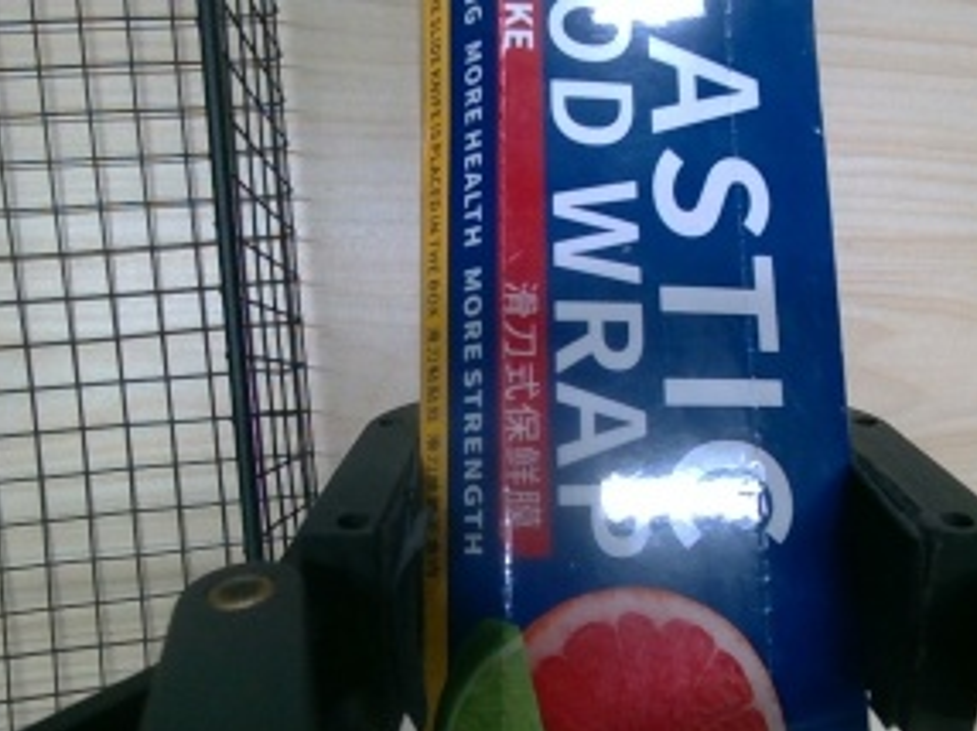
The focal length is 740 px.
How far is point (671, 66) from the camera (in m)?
0.093
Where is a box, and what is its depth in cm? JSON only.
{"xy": [643, 684], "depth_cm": 7.7}
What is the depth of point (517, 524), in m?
0.080
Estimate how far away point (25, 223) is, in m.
0.213
